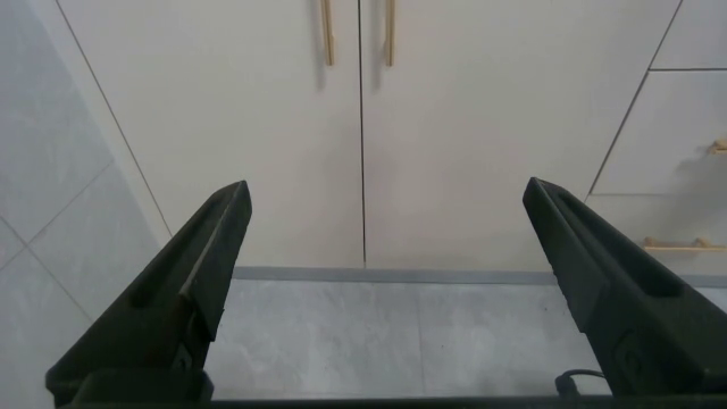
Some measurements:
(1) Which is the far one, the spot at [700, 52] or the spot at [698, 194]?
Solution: The spot at [698, 194]
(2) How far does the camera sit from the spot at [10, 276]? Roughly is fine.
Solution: ~47 cm
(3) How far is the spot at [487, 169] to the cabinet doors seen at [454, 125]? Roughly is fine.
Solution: ~11 cm
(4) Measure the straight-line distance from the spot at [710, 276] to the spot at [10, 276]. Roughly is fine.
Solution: ~130 cm
